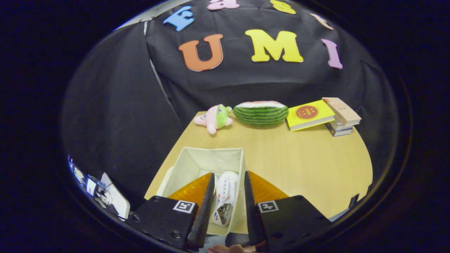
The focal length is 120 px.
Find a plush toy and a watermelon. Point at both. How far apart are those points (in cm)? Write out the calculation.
Plush toy: pixel (214, 118), depth ~ 61.4 cm
Watermelon: pixel (260, 113), depth ~ 54.2 cm
Offset across the image ~ 22.9 cm
Depth offset = 61.4 - 54.2 = 7.2 cm
Distance = sqrt(offset across the image**2 + depth offset**2) = sqrt(22.9**2 + 7.2**2) = 24.0 cm
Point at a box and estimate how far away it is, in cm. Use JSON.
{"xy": [199, 162], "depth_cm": 37.9}
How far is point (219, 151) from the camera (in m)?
0.32
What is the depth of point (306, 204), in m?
0.06
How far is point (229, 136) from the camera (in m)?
0.58
